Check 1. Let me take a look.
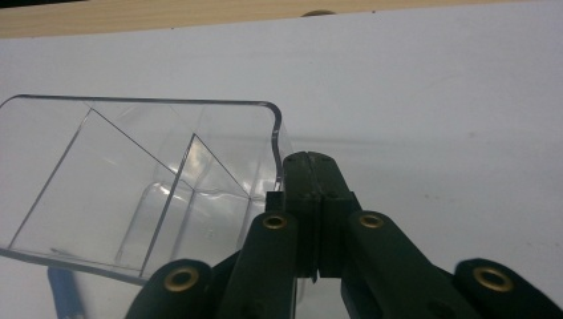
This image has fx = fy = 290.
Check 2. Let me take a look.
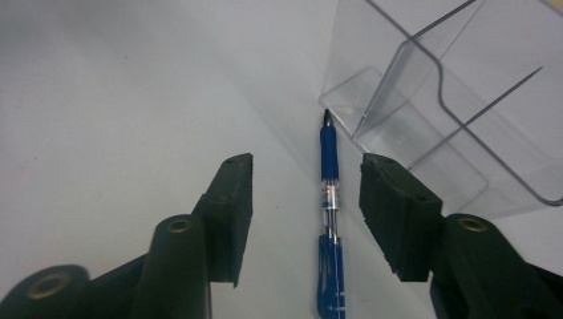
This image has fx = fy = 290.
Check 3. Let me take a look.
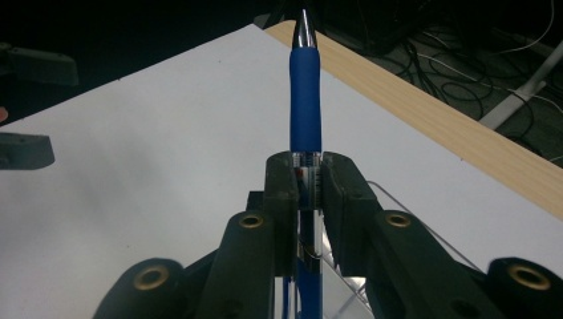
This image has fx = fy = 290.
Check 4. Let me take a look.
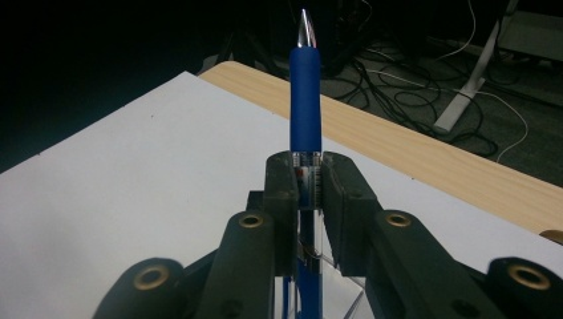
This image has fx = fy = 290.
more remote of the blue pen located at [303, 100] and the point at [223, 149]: the point at [223, 149]
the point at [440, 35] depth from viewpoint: 150.9 cm
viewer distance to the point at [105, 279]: 25.9 cm
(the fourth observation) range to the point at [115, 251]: 27.8 cm
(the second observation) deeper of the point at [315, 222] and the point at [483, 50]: the point at [315, 222]
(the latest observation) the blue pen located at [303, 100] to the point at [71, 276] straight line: 29.5 cm
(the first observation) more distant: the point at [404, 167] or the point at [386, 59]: the point at [386, 59]
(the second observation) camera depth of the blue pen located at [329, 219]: 18.7 cm
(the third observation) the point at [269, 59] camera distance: 45.1 cm
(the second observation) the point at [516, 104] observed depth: 21.8 cm
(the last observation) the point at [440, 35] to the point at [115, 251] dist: 175.0 cm
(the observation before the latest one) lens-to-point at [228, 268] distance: 5.4 cm
